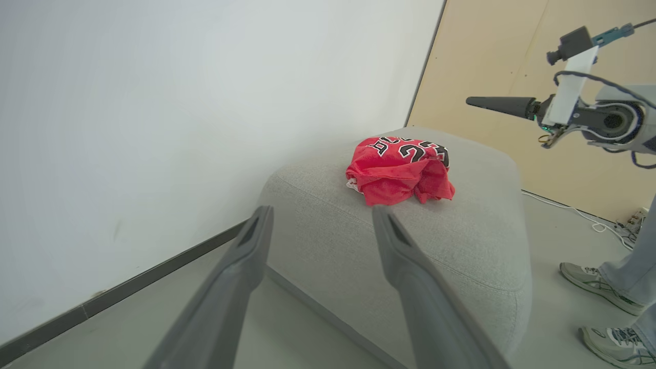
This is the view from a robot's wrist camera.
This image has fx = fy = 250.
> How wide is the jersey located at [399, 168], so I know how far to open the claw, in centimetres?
11.9 cm
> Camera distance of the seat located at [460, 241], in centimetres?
40.6 cm
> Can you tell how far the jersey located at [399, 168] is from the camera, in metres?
0.425 m
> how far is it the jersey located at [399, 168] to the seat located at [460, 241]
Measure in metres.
0.153 m
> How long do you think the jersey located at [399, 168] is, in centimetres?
18.2 cm
